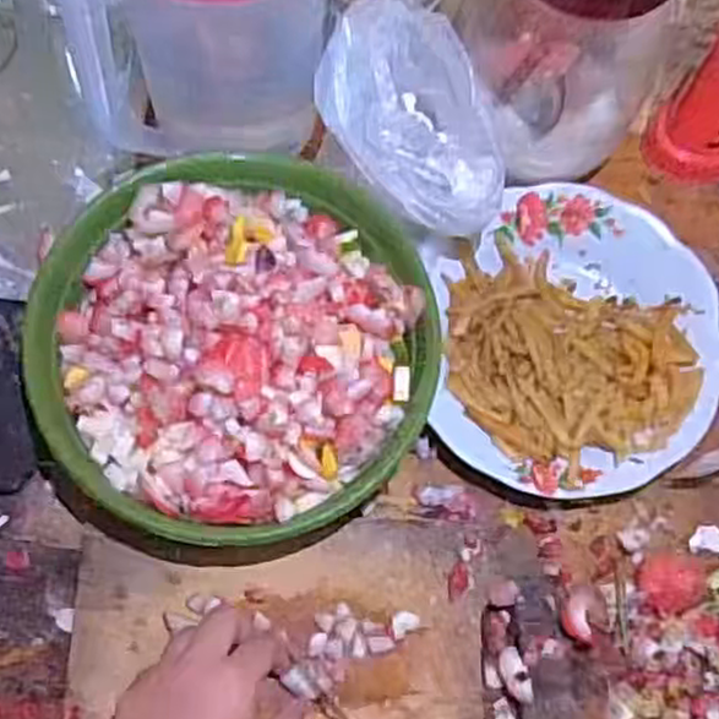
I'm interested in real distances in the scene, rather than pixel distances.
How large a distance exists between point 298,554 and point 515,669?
147 mm

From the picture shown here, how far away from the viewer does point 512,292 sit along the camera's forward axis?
59.4 centimetres

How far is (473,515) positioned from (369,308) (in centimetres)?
15.3

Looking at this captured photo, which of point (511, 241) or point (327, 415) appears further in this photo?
point (511, 241)

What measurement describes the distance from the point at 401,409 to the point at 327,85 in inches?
8.25

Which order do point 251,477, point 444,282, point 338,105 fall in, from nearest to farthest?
1. point 251,477
2. point 338,105
3. point 444,282

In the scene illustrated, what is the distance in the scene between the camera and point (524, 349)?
0.570 meters

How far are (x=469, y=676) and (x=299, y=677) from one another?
0.102 m

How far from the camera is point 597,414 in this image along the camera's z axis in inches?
21.93

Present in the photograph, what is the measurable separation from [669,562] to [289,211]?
330 mm

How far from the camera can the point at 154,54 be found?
613mm

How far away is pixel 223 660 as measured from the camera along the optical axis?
0.435 m

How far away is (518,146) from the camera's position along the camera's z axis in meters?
0.637

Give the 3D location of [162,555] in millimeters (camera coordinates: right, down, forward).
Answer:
(-122, 122, 529)

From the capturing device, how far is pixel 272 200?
57.4 centimetres

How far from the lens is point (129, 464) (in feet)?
1.629

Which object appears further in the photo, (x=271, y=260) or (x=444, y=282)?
(x=444, y=282)

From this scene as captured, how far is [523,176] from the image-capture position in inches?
24.91

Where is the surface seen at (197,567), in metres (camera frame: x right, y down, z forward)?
(-0.100, 0.129, 0.528)

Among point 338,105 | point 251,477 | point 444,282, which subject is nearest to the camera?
point 251,477

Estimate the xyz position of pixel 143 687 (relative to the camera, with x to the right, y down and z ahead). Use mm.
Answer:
(-111, 170, 436)

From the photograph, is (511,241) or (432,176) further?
(511,241)

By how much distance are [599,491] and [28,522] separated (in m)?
0.363
